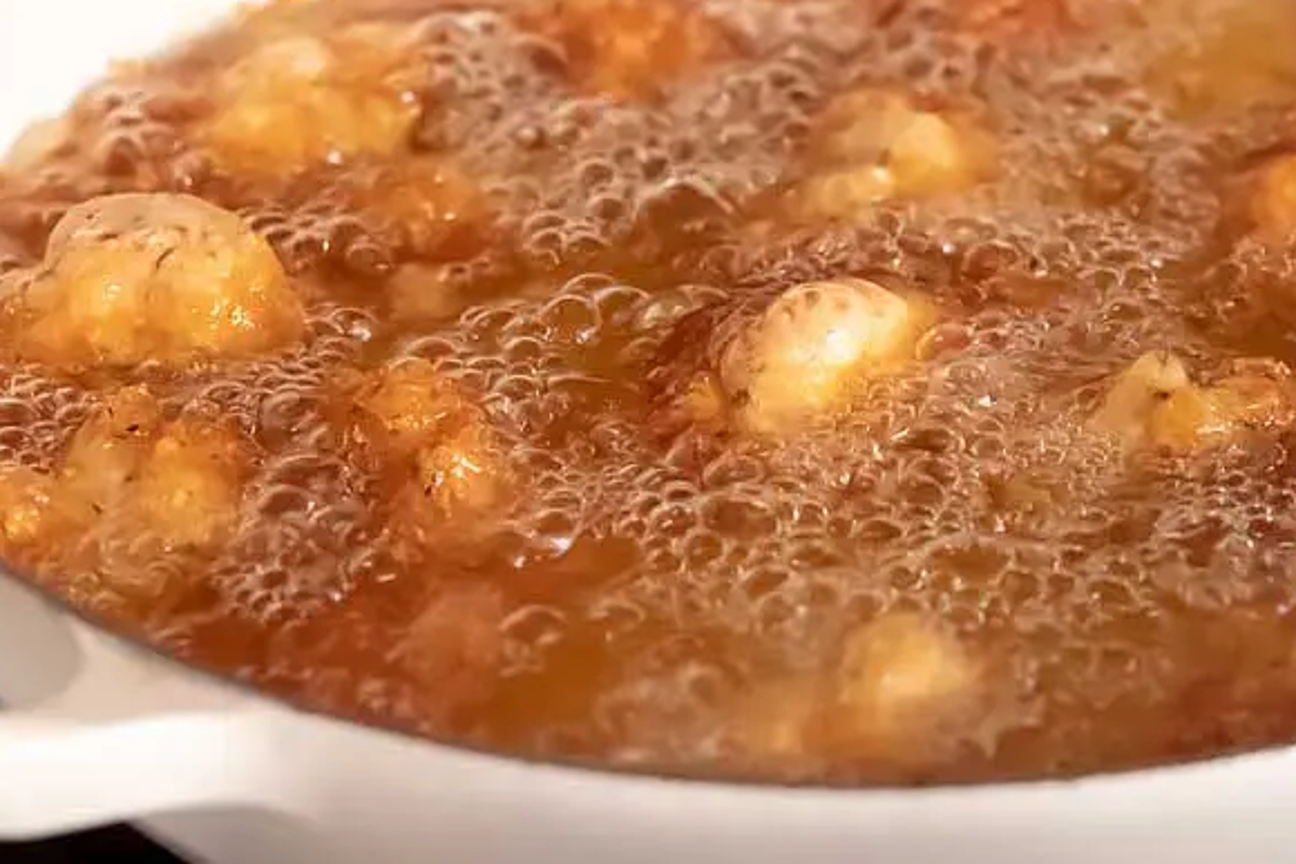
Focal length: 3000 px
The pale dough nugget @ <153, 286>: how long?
1.9 inches
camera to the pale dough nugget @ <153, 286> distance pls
20.2 inches
